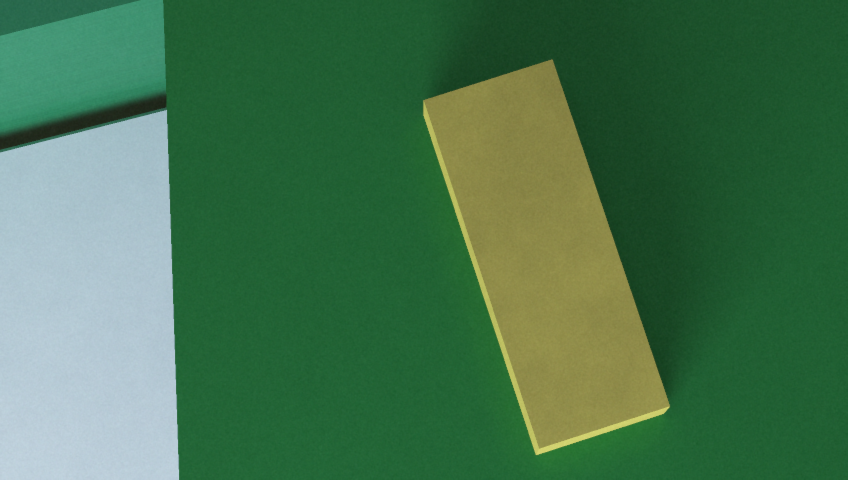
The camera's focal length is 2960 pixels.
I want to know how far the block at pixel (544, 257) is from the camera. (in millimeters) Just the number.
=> 1152
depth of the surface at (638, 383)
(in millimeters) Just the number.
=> 1144
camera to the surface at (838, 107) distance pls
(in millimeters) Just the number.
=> 1192
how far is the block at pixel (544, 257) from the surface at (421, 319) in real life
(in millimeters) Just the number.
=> 60
